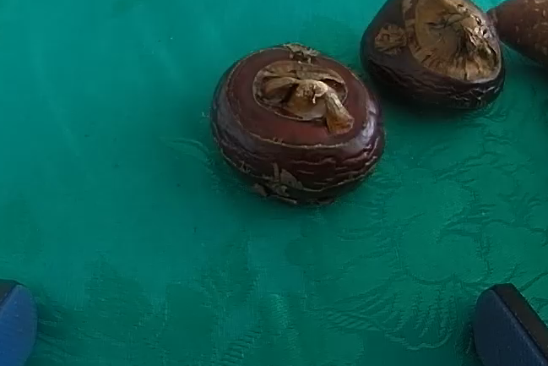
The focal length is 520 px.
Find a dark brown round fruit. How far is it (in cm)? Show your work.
Location: (295, 119)
Edges: (236, 63), (357, 184)
Size in the image = √((357 - 236)² + (184 - 63)²) = 171 px
True size ≈ 4.1 cm
Distance from the camera = focal length · true size / size in the image = 520 · 4.1 / 171 = 12.5 cm
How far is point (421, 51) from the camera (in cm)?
13.2
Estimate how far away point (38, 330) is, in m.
0.108
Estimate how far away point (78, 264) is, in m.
0.118
